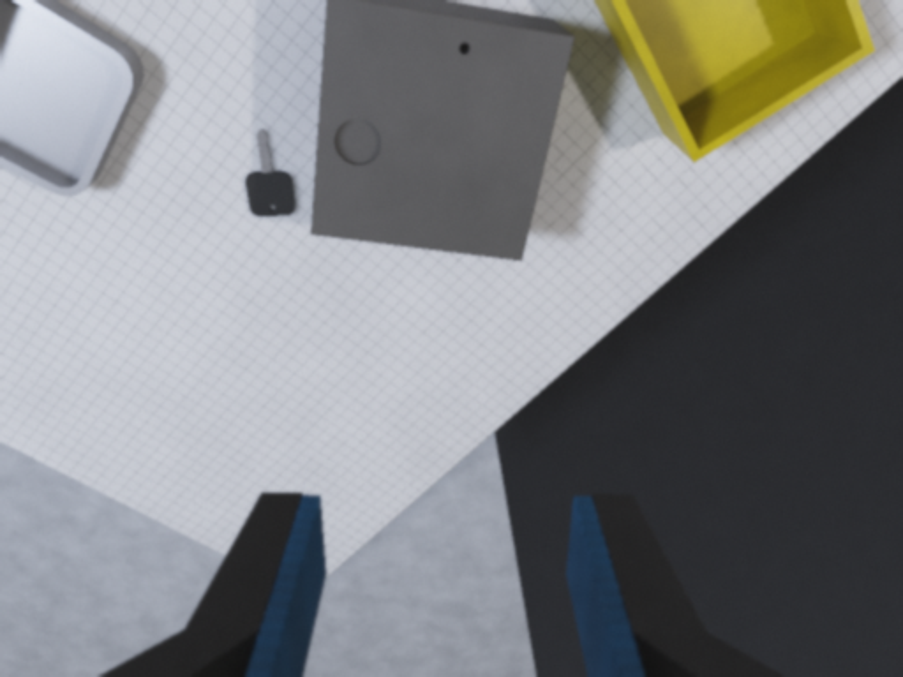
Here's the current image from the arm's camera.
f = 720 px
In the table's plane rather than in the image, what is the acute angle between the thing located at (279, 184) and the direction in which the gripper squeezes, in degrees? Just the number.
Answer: 89
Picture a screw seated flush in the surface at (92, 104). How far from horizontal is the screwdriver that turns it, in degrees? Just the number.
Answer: 90
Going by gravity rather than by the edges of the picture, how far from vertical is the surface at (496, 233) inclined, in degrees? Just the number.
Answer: 90
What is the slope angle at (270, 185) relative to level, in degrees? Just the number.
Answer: 0
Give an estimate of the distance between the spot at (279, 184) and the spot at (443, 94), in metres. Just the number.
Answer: 0.128
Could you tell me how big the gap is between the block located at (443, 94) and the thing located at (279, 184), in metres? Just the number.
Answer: 0.016
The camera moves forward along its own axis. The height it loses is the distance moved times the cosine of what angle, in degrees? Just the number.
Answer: 32
